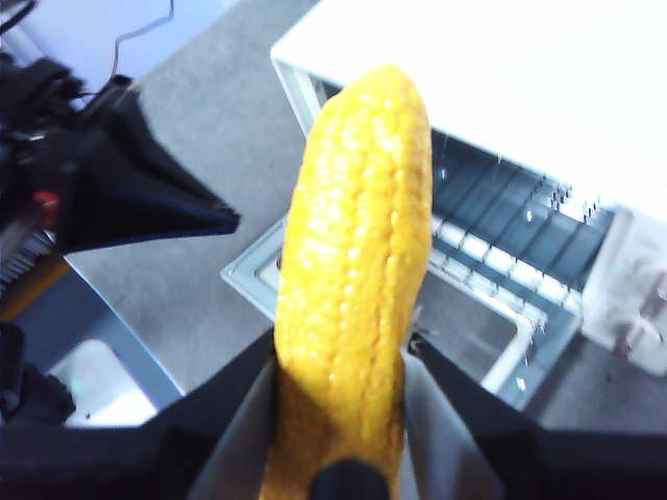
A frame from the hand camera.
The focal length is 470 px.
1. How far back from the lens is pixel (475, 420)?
3.3 in
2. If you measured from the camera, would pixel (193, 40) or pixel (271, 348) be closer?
pixel (271, 348)
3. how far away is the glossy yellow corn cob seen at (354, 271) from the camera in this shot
3.9 in
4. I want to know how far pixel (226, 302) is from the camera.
20.2 in
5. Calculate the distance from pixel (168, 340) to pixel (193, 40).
21.4 in
